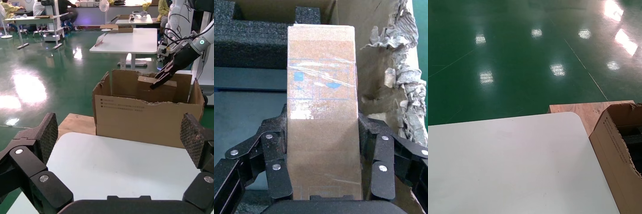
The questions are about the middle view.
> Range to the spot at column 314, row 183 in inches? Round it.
5 inches
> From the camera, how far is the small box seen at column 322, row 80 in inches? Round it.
6 inches
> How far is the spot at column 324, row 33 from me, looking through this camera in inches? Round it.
6 inches
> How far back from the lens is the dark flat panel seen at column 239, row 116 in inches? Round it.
14 inches
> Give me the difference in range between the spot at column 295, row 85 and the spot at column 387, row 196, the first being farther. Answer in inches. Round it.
3 inches
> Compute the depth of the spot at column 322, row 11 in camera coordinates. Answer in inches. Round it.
14 inches
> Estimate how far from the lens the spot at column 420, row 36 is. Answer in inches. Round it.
48 inches
